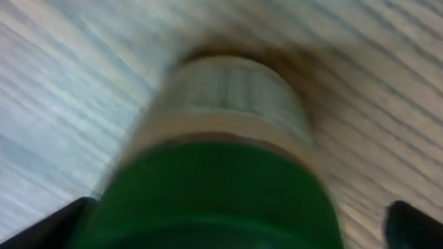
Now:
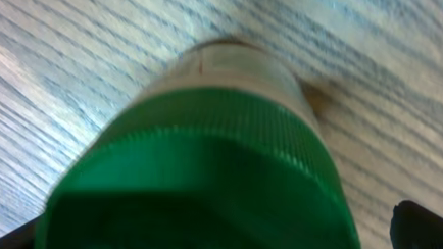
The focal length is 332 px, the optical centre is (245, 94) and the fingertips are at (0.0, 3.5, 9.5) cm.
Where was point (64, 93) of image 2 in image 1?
[62, 1]
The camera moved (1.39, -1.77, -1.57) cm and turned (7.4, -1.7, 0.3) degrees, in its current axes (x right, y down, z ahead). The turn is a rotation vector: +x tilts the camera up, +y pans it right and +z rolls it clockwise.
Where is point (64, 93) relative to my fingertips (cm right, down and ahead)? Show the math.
In image 1: (62, 1)
Lens distortion: small
Corrected for the turn = (62, 1) rotated by (-7.4, 1.7, -0.3) degrees = (79, 48)
Parallax in y = 48 - 93 = -45 px
Pixels from centre = 48 - 94 = -46 px
Depth = (focal length * move down - pixels from centre * move ahead) / parallax = (332 * (-1.77) - (-46) * (-1.57)) / (-45) = (-587.64 - 72.22) / (-45) = -659.86 / (-45) = 14.7 cm
Right of the camera = (x - centre x) * depth / focal length = (64 - 245) * 14.7 / 332 = -8.0 cm
Down from the camera = (y - centre y) * depth / focal length = (93 - 94) * 14.7 / 332 = 0.0 cm
Offset = (right, down, depth) - fingertips = (-8.0, 0.0, 14.7) - (0.0, 3.5, 9.5) = (-8.0, -3.5, 5.2) cm
Between the fingers? no
